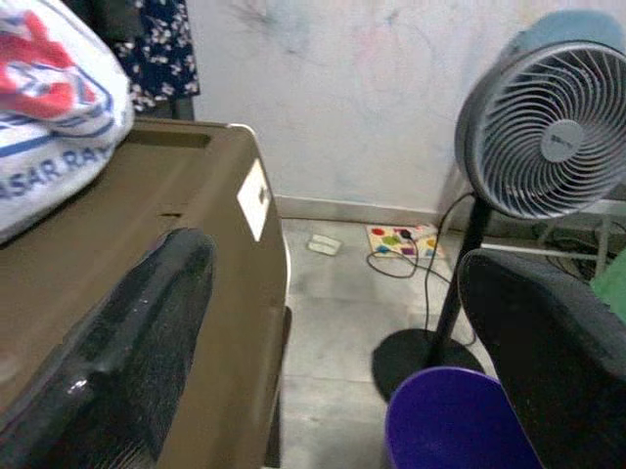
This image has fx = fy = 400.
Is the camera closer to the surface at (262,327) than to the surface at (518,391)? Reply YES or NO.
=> NO
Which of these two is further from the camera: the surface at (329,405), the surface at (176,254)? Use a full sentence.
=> Between the surface at (329,405) and the surface at (176,254), the one lying at greater depth is the surface at (329,405).
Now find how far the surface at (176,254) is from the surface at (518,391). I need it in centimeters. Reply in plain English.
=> Straight-line distance, the surface at (518,391) to the surface at (176,254): 7.3 centimeters.
